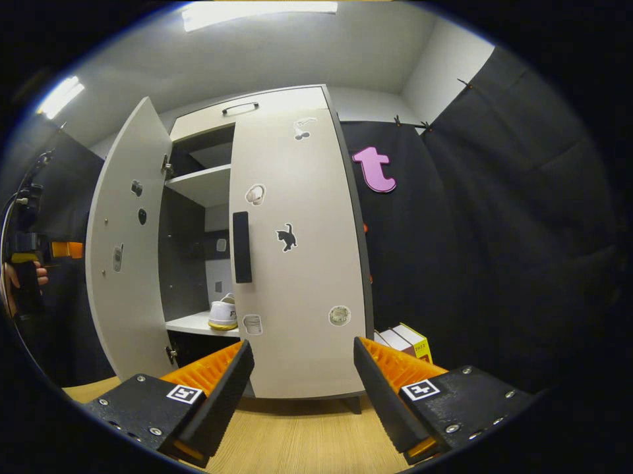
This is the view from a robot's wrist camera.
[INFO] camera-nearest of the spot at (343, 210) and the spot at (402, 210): the spot at (343, 210)
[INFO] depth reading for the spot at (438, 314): 75 centimeters
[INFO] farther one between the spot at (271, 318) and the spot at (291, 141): the spot at (291, 141)
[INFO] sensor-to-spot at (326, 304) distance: 39 centimeters
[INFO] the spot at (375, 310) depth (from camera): 80 centimeters
